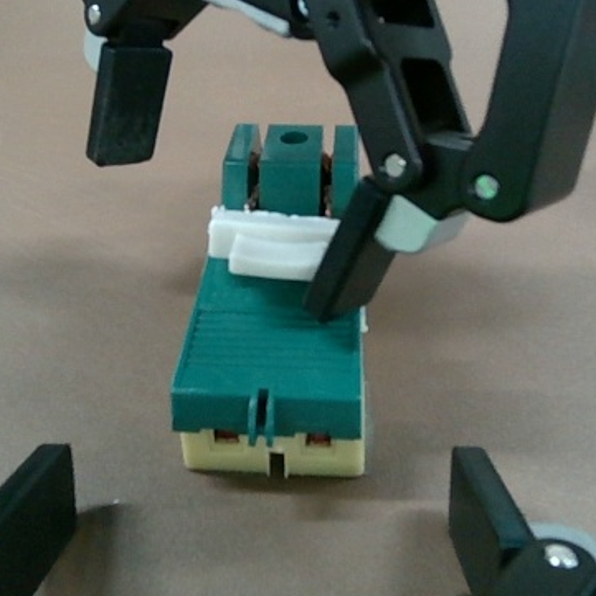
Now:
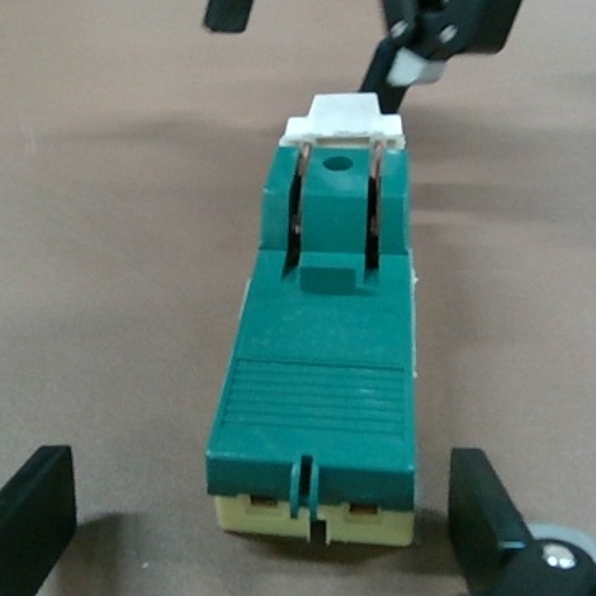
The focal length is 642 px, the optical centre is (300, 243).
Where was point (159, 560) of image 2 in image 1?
[128, 497]
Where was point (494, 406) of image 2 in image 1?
[438, 358]
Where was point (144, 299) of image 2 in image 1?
[110, 272]
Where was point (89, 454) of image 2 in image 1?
[60, 409]
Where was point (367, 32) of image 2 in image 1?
hidden
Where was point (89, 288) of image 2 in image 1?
[57, 263]
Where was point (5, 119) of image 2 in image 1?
out of view
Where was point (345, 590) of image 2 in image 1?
[301, 515]
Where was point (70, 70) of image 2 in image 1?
[32, 65]
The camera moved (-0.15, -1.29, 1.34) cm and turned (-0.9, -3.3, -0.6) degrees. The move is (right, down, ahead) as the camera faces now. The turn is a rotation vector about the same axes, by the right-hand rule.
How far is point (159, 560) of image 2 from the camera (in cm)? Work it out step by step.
Same point in image 1: (128, 497)
Lens distortion: small
Without the rotation = (128, 497) rotated by (0.9, 3.3, 0.6) degrees = (165, 480)
Disparity in y = 480 - 560 = -80 px
Pixels from centre = 480 - 243 = 237 px
Depth = (focal length * move down - pixels from centre * move ahead) / disparity = (642 * (-1.29) - 237 * 1.34) / (-80) = (-828.18 - 317.58) / (-80) = -1145.76 / (-80) = 14.3 cm
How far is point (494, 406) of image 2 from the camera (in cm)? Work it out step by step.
Same point in image 1: (438, 358)
Lens distortion: small
Without the rotation = (438, 358) rotated by (0.9, 3.3, 0.6) degrees = (476, 351)
Disparity in y = 351 - 406 = -55 px
Pixels from centre = 351 - 243 = 108 px
Depth = (focal length * move down - pixels from centre * move ahead) / disparity = (642 * (-1.29) - 108 * 1.34) / (-55) = (-828.18 - 144.72) / (-55) = -972.9 / (-55) = 17.7 cm
